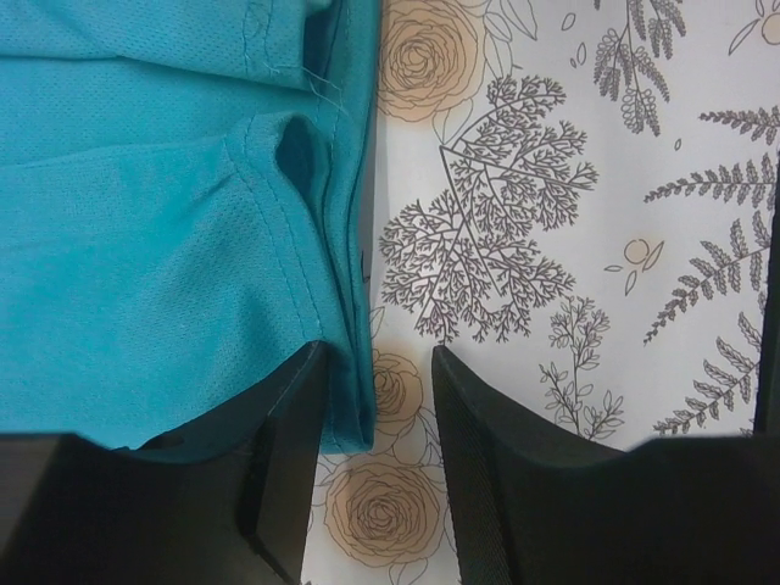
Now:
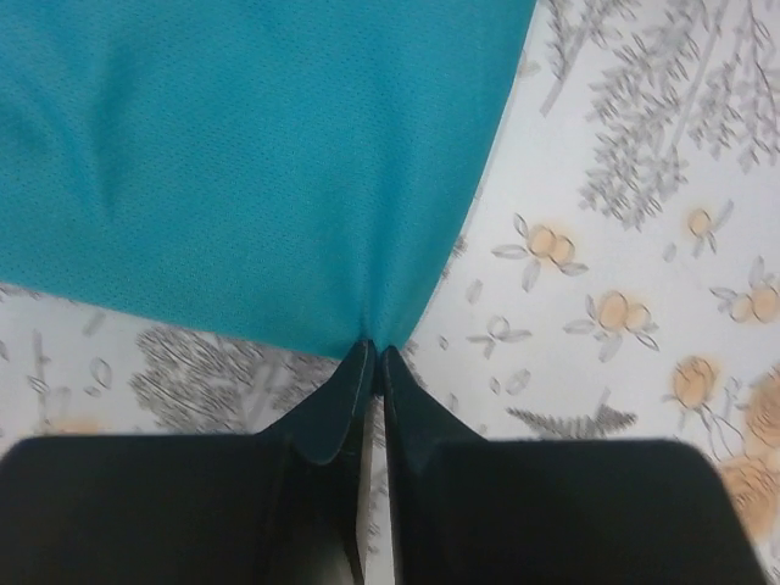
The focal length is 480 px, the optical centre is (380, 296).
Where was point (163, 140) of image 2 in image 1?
out of view
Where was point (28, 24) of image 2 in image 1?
out of view
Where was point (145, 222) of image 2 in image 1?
out of view
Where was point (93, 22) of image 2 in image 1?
out of view
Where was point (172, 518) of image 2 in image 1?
on the gripper
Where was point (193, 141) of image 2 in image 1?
out of view
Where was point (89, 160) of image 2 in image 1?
out of view
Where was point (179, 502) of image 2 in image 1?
on the gripper
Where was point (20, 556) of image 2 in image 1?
on the gripper
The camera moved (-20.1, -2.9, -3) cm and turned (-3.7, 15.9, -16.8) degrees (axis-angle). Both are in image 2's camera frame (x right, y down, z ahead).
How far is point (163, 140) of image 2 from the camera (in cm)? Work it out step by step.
In image 1: out of view, so can't triangulate
Estimated depth ~ 13.2 cm
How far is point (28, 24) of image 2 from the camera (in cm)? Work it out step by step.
In image 1: out of view, so can't triangulate
Estimated depth ~ 12.1 cm
